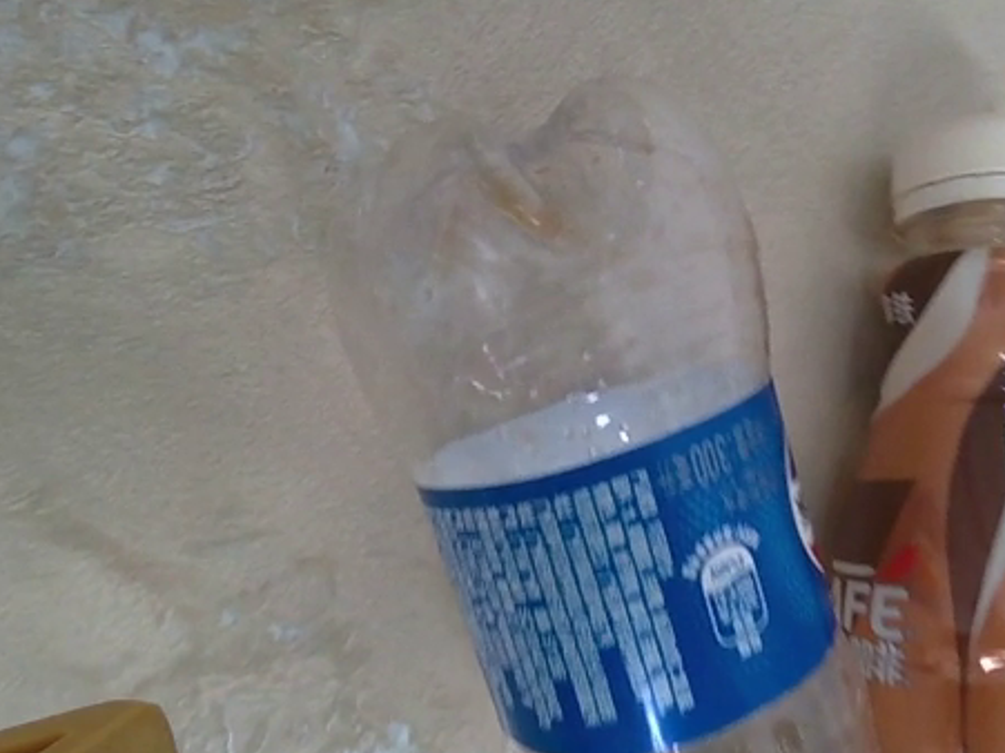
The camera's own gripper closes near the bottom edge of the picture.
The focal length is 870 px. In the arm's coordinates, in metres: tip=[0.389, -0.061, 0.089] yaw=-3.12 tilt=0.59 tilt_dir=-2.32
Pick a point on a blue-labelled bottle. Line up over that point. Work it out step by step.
Blue-labelled bottle: pixel (553, 286)
Spot straight below the gripper: (515, 659)
Offset right in the picture ≈ 0.004 m
Offset up in the picture ≈ 0.050 m
Picture right, in the arm's axes = (cos(yaw), sin(yaw)) = (cos(-3.12), sin(-3.12)) = (-1.000, -0.022)
Picture up, in the arm's axes = (-sin(yaw), cos(yaw)) = (0.022, -1.000)
Move = offset right * picture right + offset up * picture up = 0.004 * (-1.000, -0.022) + 0.050 * (0.022, -1.000) = (-0.003, -0.050) m
Goal = tip + move = (0.389, -0.061) + (-0.003, -0.050) = (0.386, -0.111) m
Length of the move = sqrt((-0.003)^2 + (-0.050)^2) = 0.050 m
Lined up before moving (within 0.02 m)? 0.050 >= 0.02, so no
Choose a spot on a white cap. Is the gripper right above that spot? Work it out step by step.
White cap: pixel (981, 159)
Spot straight below the gripper: (515, 659)
Offset right in the picture ≈ 0.099 m
Offset up in the picture ≈ 0.080 m
Picture right, in the arm's axes = (cos(yaw), sin(yaw)) = (cos(-3.12), sin(-3.12)) = (-1.000, -0.022)
Picture up, in the arm's axes = (-sin(yaw), cos(yaw)) = (0.022, -1.000)
Move = offset right * picture right + offset up * picture up = 0.099 * (-1.000, -0.022) + 0.080 * (0.022, -1.000) = (-0.097, -0.082) m
Goal = tip + move = (0.389, -0.061) + (-0.097, -0.082) = (0.292, -0.143) m
Length of the move = sqrt((-0.097)^2 + (-0.082)^2) = 0.127 m
Lined up (within 0.02 m)? 0.127 >= 0.02, so no
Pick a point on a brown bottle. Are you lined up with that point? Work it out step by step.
Brown bottle: pixel (990, 589)
Spot straight below the gripper: (515, 659)
Offset right in the picture ≈ 0.084 m
Offset up in the picture ≈ 0.002 m
Picture right, in the arm's axes = (cos(yaw), sin(yaw)) = (cos(-3.12), sin(-3.12)) = (-1.000, -0.022)
Picture up, in the arm's axes = (-sin(yaw), cos(yaw)) = (0.022, -1.000)
Move = offset right * picture right + offset up * picture up = 0.084 * (-1.000, -0.022) + 0.002 * (0.022, -1.000) = (-0.084, -0.004) m
Goal = tip + move = (0.389, -0.061) + (-0.084, -0.004) = (0.305, -0.065) m
Length of the move = sqrt((-0.084)^2 + (-0.004)^2) = 0.084 m
Lined up (within 0.02 m)? 0.084 >= 0.02, so no
